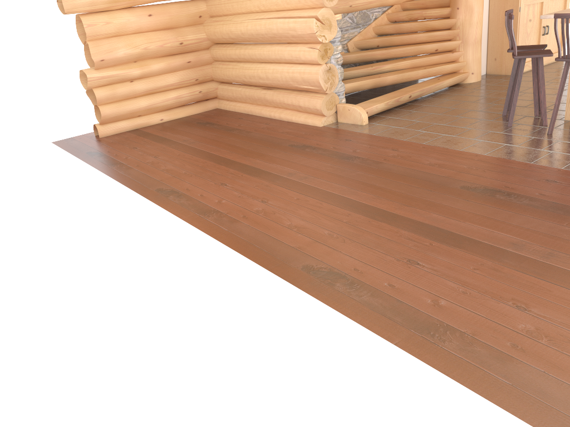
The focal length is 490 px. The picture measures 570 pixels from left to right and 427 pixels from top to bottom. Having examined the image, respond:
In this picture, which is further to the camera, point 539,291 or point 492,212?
point 492,212

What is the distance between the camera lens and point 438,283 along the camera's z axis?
324 cm

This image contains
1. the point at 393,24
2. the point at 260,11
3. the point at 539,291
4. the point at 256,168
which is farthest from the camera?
the point at 393,24

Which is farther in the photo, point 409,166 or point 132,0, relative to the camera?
point 132,0

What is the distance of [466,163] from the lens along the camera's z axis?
5.20 m

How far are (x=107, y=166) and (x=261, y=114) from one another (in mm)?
2840

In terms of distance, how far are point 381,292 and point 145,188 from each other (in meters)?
3.48

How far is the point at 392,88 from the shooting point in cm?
930

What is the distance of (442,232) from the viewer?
3879 mm

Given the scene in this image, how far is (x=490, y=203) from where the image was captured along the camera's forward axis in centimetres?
425

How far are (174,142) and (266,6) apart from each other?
2.53m

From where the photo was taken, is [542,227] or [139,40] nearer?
[542,227]

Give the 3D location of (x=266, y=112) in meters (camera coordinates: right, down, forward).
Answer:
(-0.31, -1.71, 8.34)

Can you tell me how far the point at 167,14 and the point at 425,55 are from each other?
4.61m

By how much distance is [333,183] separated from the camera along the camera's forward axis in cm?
513

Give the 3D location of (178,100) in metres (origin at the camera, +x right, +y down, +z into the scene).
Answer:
(-1.96, -2.08, 9.11)

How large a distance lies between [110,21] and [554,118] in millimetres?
6740

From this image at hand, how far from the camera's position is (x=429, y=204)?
14.3 ft

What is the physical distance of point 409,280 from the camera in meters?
3.31

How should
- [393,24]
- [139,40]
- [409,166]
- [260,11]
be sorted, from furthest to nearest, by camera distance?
[393,24] > [139,40] > [260,11] > [409,166]

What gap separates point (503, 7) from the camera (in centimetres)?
880

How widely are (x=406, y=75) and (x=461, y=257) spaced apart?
17.8ft

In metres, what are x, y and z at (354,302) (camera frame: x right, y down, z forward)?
(0.45, 0.57, 3.16)
